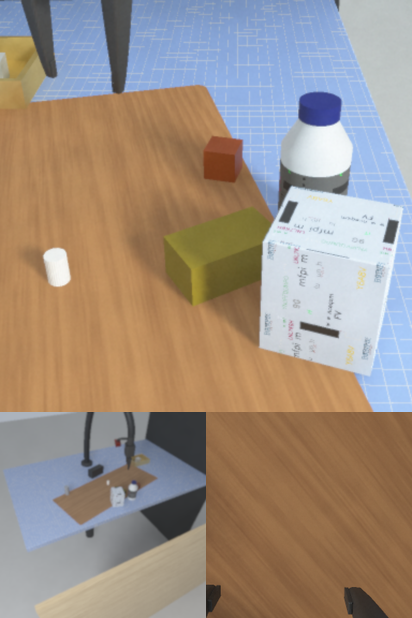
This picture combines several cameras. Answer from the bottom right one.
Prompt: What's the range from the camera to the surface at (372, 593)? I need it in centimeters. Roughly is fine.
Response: 26cm.

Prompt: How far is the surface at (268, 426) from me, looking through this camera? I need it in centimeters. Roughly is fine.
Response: 23cm.

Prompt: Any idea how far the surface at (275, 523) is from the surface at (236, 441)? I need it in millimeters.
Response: 69mm.

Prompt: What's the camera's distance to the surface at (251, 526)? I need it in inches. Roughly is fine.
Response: 10in.

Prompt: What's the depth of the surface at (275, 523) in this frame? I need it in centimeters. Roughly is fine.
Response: 25cm.

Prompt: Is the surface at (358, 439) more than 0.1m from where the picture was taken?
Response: Yes.

